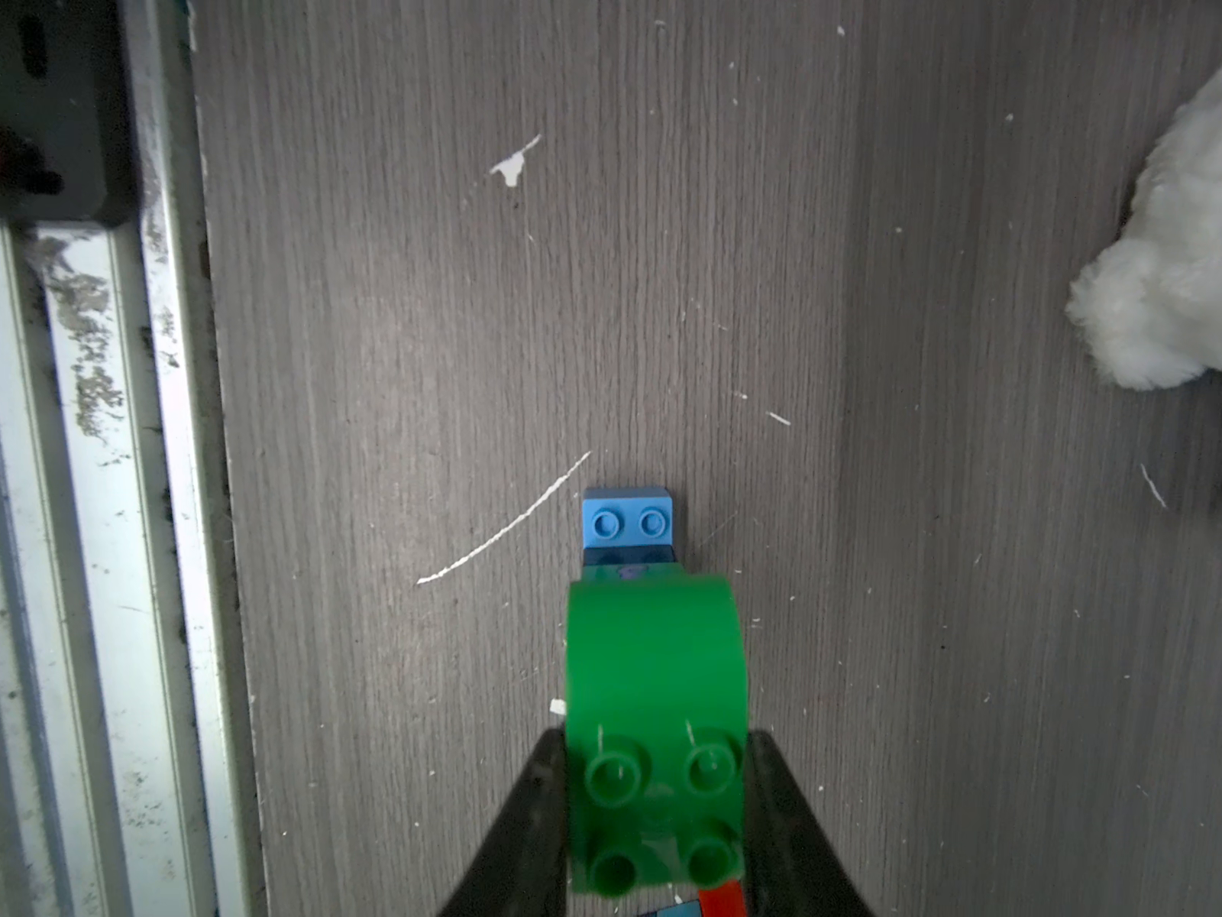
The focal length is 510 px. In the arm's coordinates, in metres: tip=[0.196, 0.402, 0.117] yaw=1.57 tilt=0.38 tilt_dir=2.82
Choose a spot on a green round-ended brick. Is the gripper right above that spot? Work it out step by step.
Green round-ended brick: at (657, 659)
Where the gripper would land: (669, 755)
Offset right in the picture ≈ -0.002 m
Offset up in the picture ≈ 0.019 m
Picture right, in the arm's axes = (cos(yaw), sin(yaw)) = (cos(1.57), sin(1.57)) = (0.001, 1.000)
Picture up, in the arm's axes = (-sin(yaw), cos(yaw)) = (-1.000, 0.001)
Move = offset right × picture right + offset up × picture up = -0.002 × (0.001, 1.000) + 0.019 × (-1.000, 0.001) = (-0.019, -0.002) m
New position = tip + move = (0.196, 0.402) + (-0.019, -0.002) = (0.177, 0.400) m
Length of the move = √((-0.019)² + (-0.002)²) = 0.019 m
Lined up (within 0.02 m)? 0.019 < 0.02, so yes
